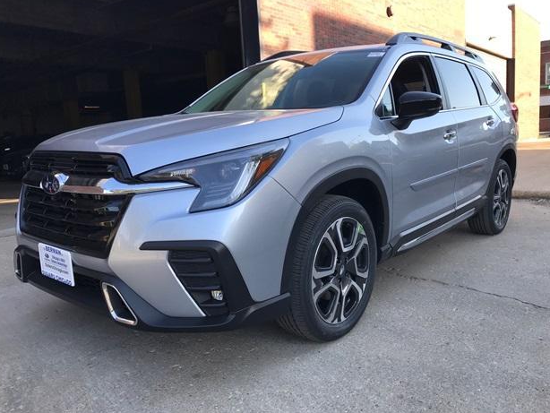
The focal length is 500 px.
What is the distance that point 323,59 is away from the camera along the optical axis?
395cm

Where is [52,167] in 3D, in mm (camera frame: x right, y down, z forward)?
(-1235, -214, 2779)

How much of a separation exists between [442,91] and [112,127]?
275cm

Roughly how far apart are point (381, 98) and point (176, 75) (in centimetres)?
2521

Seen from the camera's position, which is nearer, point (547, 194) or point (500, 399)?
point (500, 399)

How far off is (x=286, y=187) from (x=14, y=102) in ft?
103

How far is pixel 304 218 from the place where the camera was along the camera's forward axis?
8.77 ft

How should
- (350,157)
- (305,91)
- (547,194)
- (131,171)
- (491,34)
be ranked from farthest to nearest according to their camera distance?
(491,34) → (547,194) → (305,91) → (350,157) → (131,171)

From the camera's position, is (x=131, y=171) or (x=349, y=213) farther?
(x=349, y=213)

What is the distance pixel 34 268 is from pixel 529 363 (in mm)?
2935

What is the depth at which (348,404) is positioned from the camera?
7.99 feet

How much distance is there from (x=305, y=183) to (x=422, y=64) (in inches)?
82.3

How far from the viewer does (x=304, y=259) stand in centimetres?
266

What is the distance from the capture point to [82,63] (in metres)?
20.3

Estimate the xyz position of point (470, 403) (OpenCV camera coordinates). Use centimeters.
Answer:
(95, 95, 241)

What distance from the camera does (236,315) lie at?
2392 millimetres

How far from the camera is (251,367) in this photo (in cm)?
280

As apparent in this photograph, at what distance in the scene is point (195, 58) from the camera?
22.2 metres

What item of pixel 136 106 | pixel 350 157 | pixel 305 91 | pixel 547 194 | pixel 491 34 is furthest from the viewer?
pixel 136 106

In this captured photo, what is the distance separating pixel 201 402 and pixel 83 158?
4.52ft

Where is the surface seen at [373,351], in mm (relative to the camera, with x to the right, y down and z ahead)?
(577, 854, 2931)

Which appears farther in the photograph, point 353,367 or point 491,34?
point 491,34

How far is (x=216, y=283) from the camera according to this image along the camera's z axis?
2.34 metres
